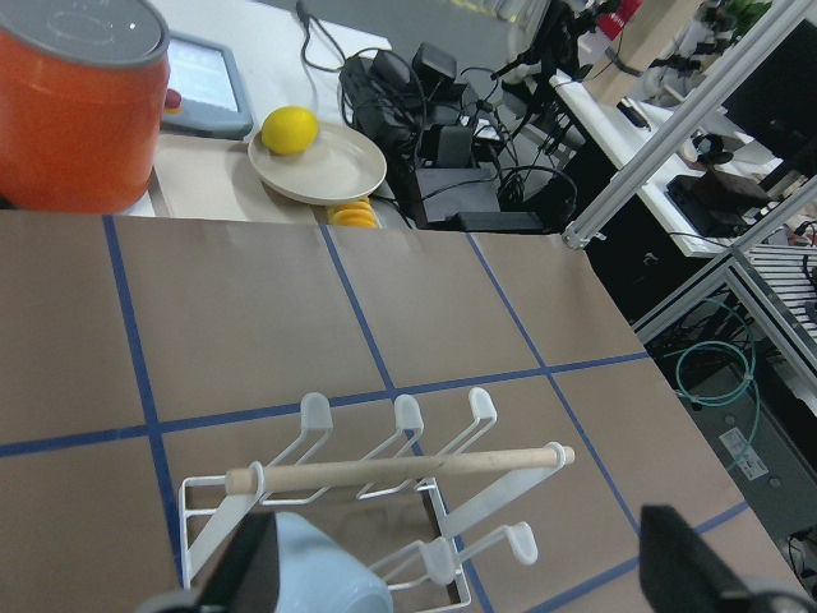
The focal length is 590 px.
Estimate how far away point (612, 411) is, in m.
0.77
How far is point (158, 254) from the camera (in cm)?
58.9
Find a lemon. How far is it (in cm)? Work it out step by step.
Position in the image: (290, 127)
Edge pixels: (262, 130), (317, 130)
Size in pixels = 317 - 262 = 55 px
Actual size ≈ 7.8 cm
Depth = focal length · actual size / size in pixels = 590 · 7.8 / 55 = 83.7 cm
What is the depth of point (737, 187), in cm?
151.5
